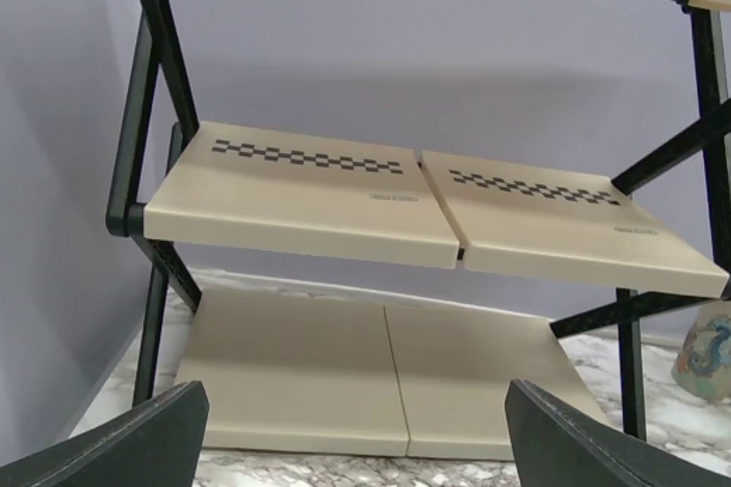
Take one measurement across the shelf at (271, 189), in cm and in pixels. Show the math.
Real size: about 22.7 cm
Edge pixels: (164, 179), (438, 207)
Size in pixels = sqrt((438 - 164)^2 + (207 - 179)^2) = 275 px
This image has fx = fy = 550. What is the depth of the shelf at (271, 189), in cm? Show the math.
Depth = focal length * real size / size in pixels = 550 * 22.7 / 275 = 45.4 cm
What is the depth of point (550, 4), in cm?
59.7
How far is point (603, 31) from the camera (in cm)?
61.3
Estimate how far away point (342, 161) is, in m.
0.550
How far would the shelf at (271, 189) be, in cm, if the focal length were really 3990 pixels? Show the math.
Depth = focal length * real size / size in pixels = 3990 * 22.7 / 275 = 329.4 cm
